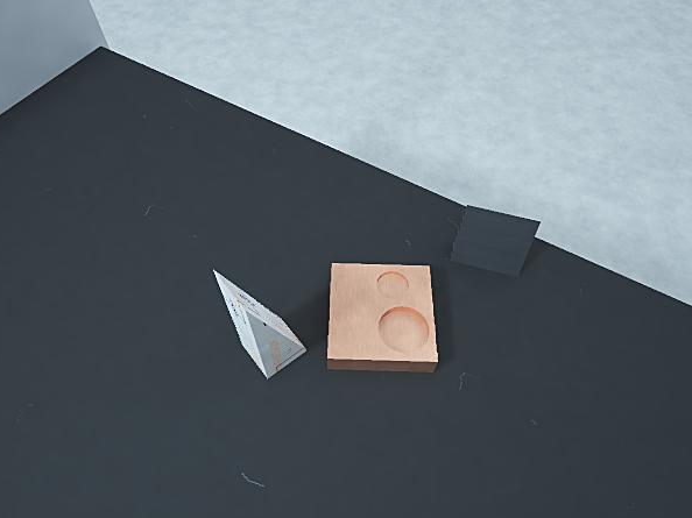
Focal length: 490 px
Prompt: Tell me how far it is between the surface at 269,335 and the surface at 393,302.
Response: ~13.3 cm

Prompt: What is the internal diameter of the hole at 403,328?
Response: ~4.7 cm

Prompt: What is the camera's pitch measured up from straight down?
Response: ~34 deg

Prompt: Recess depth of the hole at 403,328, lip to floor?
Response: ~0.9 cm

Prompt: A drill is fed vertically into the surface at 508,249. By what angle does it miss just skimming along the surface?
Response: ~21 deg

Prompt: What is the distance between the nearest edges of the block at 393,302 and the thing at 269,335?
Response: ~2.0 cm

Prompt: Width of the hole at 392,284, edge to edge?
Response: ~3.1 cm

